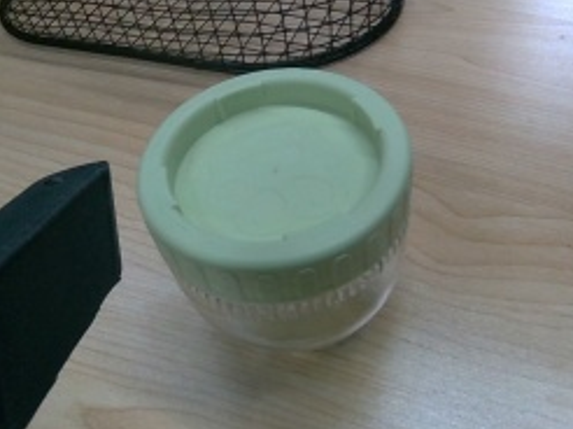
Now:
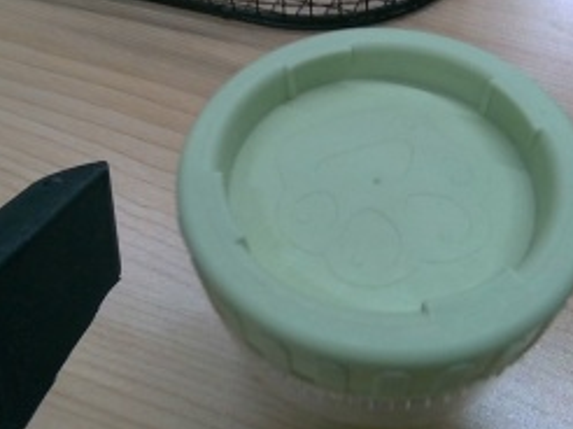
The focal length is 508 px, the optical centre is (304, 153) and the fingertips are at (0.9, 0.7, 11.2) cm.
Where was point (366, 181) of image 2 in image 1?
[268, 171]
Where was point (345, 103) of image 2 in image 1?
[260, 122]
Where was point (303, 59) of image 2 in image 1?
[228, 93]
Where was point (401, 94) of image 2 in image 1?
[299, 113]
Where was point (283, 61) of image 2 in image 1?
[213, 95]
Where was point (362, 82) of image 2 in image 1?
[273, 107]
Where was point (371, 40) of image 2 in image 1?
[276, 77]
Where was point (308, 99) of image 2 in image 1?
[235, 120]
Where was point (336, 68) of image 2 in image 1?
[253, 98]
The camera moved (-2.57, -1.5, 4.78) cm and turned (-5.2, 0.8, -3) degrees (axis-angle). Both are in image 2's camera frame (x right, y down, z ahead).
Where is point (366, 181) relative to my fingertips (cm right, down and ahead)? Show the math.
Match in image 1: (268, 171)
Lens distortion: small
Without the rotation = (268, 171) rotated by (5.2, -0.8, 3) degrees = (261, 123)
Parallax in x = 261 − 366 = -105 px
Pixels from centre = 261 − 304 = -43 px
Depth = (focal length × move right − pixels from centre × move ahead) ÷ parallax = (508 × (-2.57) − (-43) × 4.78) ÷ (-105) = (-1305.56 − (-205.54)) ÷ (-105) = -1100.02 ÷ (-105) = 10.5 cm
Right of the camera = (x − centre x) × depth ÷ focal length = (366 − 304) × 10.5 ÷ 508 = 1.3 cm
Down from the camera = (y − centre y) × depth ÷ focal length = (181 − 153) × 10.5 ÷ 508 = 0.6 cm
Offset = (right, down, depth) − fingertips = (1.3, 0.6, 10.5) − (0.9, 0.7, 11.2) = (0.4, -0.1, -0.7) cm
Between the fingers? yes
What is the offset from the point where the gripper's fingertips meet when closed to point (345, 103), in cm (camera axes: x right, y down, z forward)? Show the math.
Match in image 1: (260, 122)
Lens distortion: small
Without the rotation = (260, 122) rotated by (5.2, -0.8, 3) degrees = (255, 73)
Parallax in x = 255 − 345 = -90 px
Pixels from centre = 255 − 304 = -49 px
Depth = (focal length × move right − pixels from centre × move ahead) ÷ parallax = (508 × (-2.57) − (-49) × 4.78) ÷ (-90) = (-1305.56 − (-234.22)) ÷ (-90) = -1071.34 ÷ (-90) = 11.9 cm
Right of the camera = (x − centre x) × depth ÷ focal length = (345 − 304) × 11.9 ÷ 508 = 1.0 cm
Down from the camera = (y − centre y) × depth ÷ focal length = (103 − 153) × 11.9 ÷ 508 = -1.2 cm
Offset = (right, down, depth) − fingertips = (1.0, -1.2, 11.9) − (0.9, 0.7, 11.2) = (0.1, -1.9, 0.7) cm
Between the fingers? maybe
